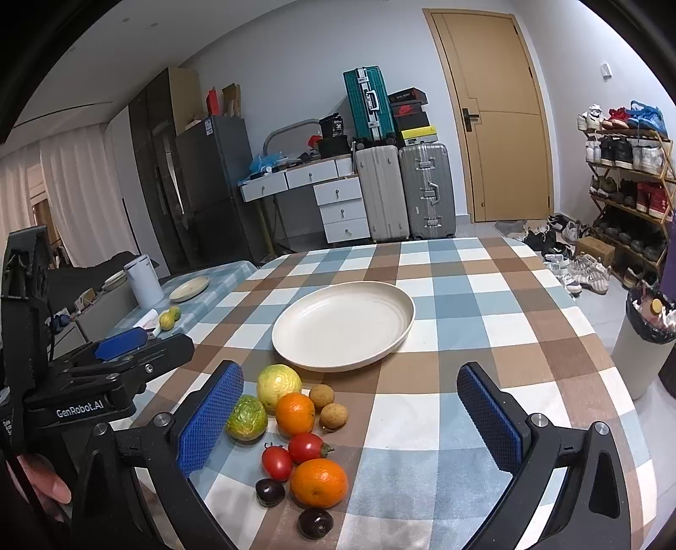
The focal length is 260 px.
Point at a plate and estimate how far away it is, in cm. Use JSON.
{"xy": [341, 327], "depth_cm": 37.0}
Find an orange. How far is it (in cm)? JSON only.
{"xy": [317, 482], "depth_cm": 14.5}
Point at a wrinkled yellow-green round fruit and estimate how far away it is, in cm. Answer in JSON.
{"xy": [278, 380], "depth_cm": 24.6}
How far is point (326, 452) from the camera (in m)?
0.190
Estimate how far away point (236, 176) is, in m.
2.089
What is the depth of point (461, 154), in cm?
216.3
